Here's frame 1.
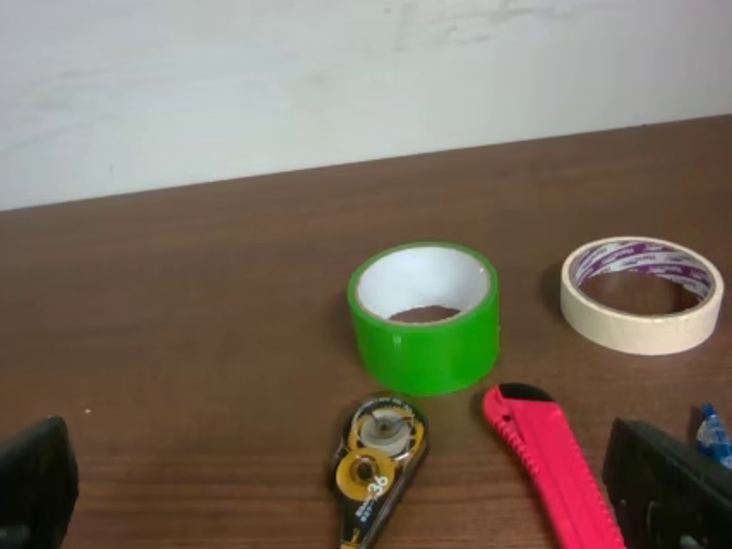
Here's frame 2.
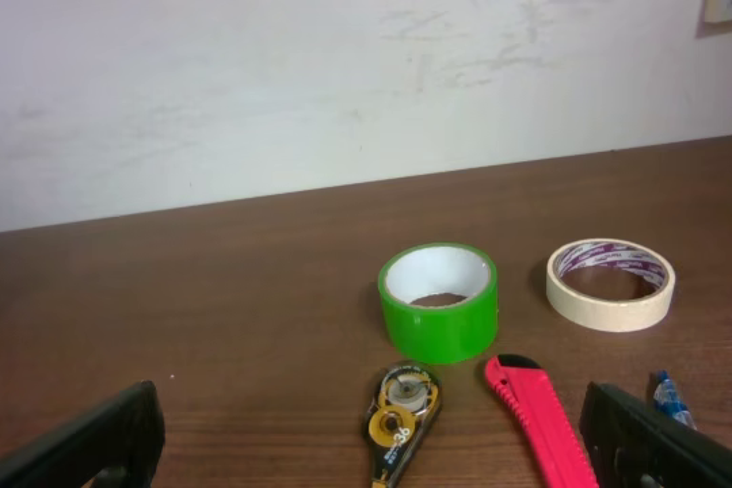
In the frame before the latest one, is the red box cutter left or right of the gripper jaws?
right
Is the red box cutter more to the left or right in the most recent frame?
right
